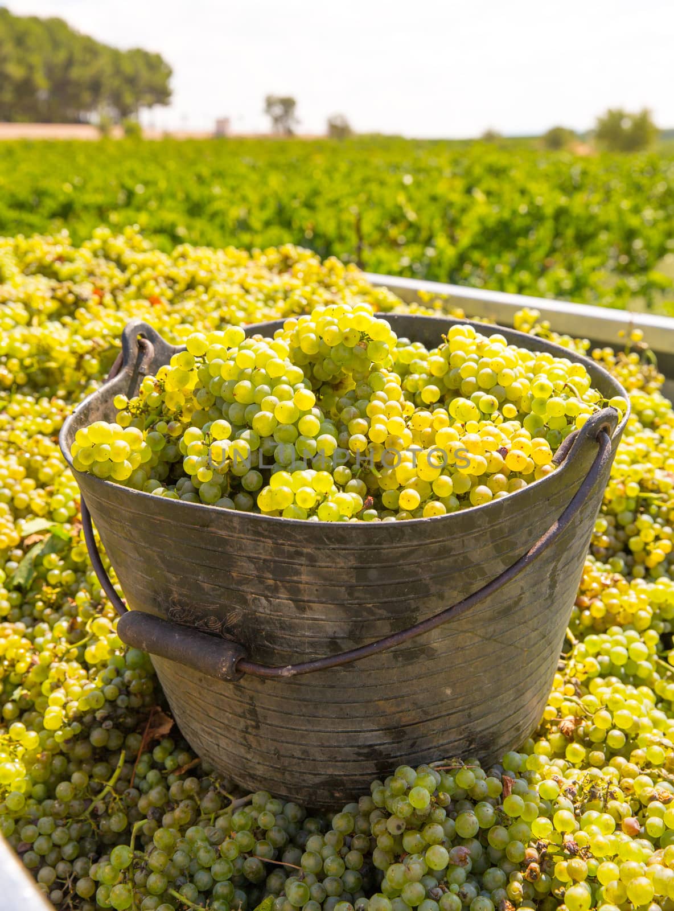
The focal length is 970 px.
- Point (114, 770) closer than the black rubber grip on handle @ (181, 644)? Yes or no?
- No.
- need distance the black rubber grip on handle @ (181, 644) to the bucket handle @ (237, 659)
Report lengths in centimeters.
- 4.1 cm or so.
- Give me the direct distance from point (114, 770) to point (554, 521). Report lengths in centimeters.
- Looks like 44.7 cm.
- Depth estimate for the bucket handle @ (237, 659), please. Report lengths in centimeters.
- About 63.0 cm.
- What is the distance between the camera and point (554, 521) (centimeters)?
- 65.5 cm, roughly.
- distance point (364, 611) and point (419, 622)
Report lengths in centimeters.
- My estimate is 3.8 cm.
